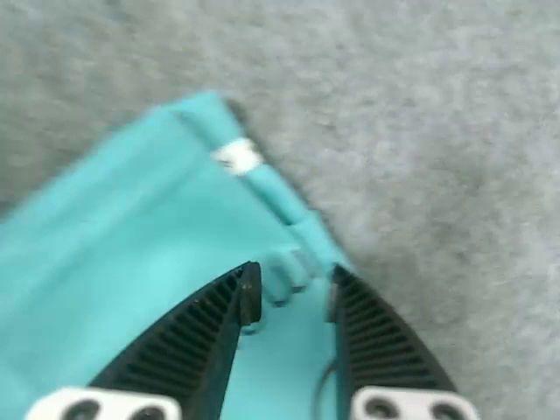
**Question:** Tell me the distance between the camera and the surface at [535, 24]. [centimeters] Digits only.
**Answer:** 16.4

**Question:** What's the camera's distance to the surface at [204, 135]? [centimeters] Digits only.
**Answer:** 14.2

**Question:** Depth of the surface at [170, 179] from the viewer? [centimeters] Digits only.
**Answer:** 14.0

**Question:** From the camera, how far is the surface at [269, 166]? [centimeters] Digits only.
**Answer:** 15.0

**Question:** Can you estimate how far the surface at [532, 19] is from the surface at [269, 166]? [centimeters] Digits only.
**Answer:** 12.6

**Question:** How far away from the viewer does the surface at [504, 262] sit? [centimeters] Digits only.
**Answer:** 17.3

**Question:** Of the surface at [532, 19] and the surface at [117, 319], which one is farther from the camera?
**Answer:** surface at [532, 19]

